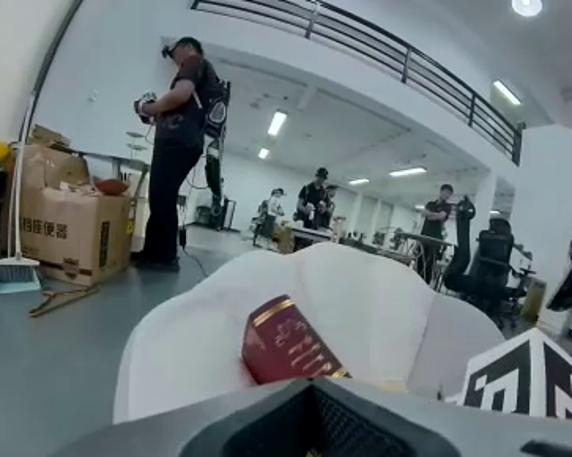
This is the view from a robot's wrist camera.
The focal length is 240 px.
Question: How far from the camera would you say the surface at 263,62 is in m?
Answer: 2.78 metres

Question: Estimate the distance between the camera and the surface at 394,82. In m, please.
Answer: 3.00 metres

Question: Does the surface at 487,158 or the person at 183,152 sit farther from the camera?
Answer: the surface at 487,158

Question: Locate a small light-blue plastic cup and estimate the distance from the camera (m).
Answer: not visible

